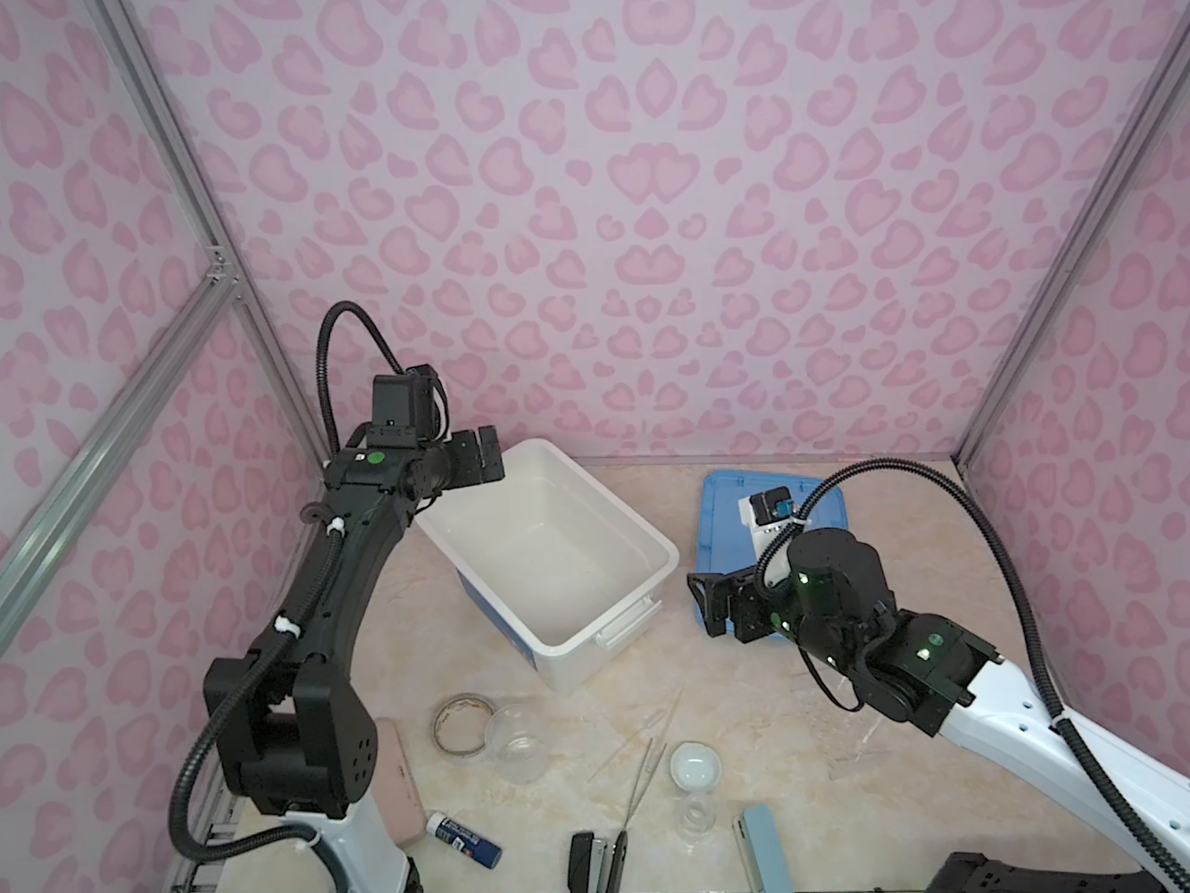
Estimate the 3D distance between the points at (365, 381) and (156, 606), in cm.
47.8
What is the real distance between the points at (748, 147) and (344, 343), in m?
0.67
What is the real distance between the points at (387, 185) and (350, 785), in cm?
76.4
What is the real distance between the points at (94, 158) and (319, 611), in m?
0.61
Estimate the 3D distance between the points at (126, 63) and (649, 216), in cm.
62.9
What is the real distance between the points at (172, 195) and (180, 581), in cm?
49.7
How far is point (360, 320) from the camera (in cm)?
69.7
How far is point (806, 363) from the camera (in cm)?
111.3
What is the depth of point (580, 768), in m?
0.88
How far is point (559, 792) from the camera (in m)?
0.86
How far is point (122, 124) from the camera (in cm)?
77.1
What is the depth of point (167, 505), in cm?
85.8
